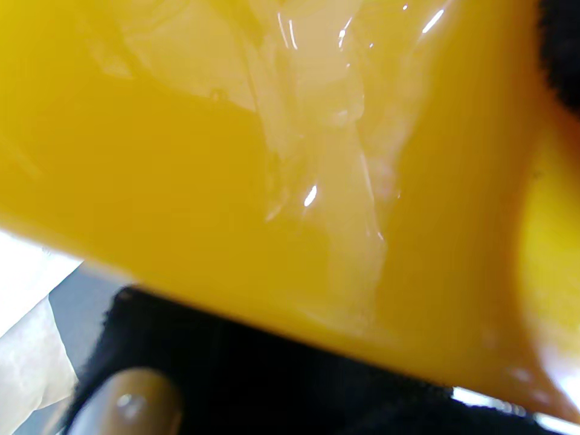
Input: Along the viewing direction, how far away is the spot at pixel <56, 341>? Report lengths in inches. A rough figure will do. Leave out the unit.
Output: 21
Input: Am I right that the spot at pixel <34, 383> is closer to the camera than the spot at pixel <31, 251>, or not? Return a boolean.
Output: False
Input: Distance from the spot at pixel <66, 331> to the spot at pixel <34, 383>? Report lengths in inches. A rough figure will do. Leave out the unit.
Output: 4
